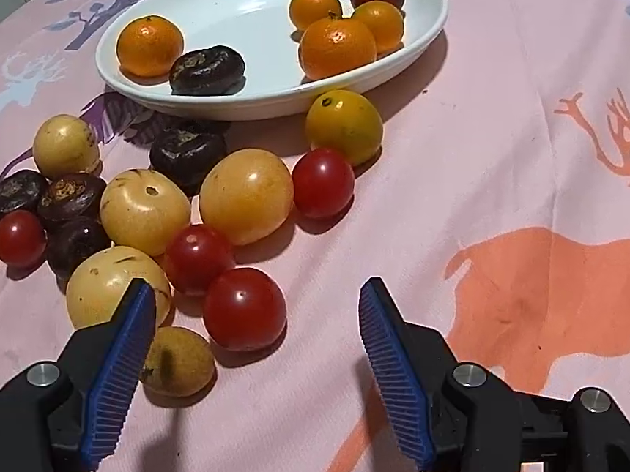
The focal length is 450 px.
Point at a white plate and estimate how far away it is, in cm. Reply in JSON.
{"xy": [238, 4], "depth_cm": 39.5}
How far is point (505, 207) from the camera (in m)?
0.172
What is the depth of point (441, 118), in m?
0.232
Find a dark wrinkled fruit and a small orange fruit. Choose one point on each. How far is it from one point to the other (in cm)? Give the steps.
Dark wrinkled fruit: at (213, 69), depth ≈ 26.6 cm
Small orange fruit: at (148, 46), depth ≈ 28.9 cm
Difference in the image plane ≈ 5.2 cm
Depth difference = 28.9 - 26.6 = 2.3 cm
Straight-line distance = √(difference in the image plane² + depth difference²) = √(5.2² + 2.3²) = 5.7 cm
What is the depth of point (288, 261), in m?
0.187
